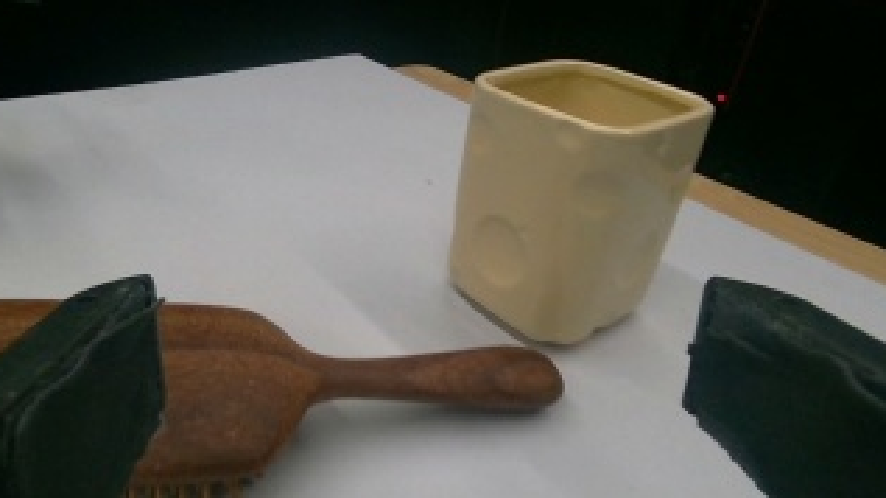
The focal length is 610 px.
Q: Suppose a fan blew on the dark brown wooden hairbrush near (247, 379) from the side that faces the centre of the picture. Which way would it get pushed, right or left?
A: left
Q: If the gripper drifted off the cup and ended up over the dark brown wooden hairbrush, which way did it drift, left or right?
A: left
